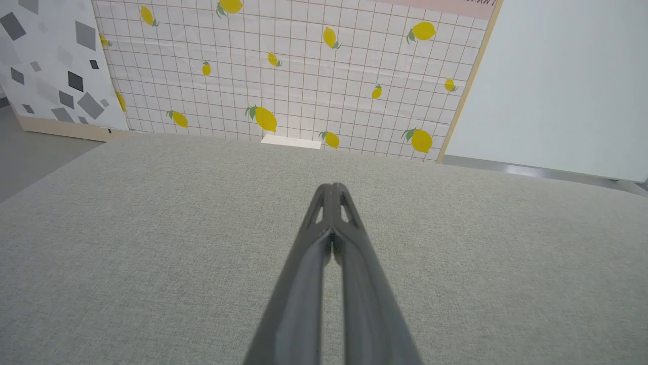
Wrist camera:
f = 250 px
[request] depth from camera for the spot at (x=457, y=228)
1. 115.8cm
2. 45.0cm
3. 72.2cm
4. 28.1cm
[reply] 4. 28.1cm
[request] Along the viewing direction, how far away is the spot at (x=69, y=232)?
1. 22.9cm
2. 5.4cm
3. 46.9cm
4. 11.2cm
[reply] 1. 22.9cm
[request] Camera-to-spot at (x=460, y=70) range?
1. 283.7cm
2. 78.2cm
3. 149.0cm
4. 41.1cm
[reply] 2. 78.2cm
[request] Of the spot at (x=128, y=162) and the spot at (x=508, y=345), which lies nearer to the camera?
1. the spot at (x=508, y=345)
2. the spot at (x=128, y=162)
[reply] 1. the spot at (x=508, y=345)
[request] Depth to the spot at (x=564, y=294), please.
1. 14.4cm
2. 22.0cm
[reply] 2. 22.0cm
